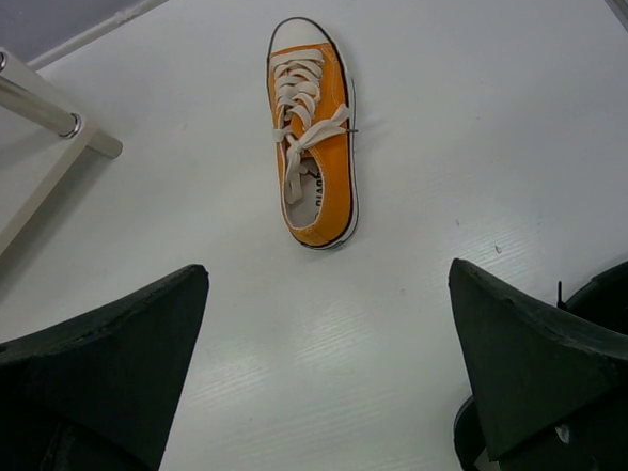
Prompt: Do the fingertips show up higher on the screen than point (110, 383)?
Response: Yes

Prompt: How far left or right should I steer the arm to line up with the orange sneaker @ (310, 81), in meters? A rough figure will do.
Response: Left by 0.02 m

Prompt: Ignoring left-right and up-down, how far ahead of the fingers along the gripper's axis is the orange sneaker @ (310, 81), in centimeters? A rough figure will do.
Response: 27 cm

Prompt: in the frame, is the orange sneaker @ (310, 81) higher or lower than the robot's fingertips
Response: Higher

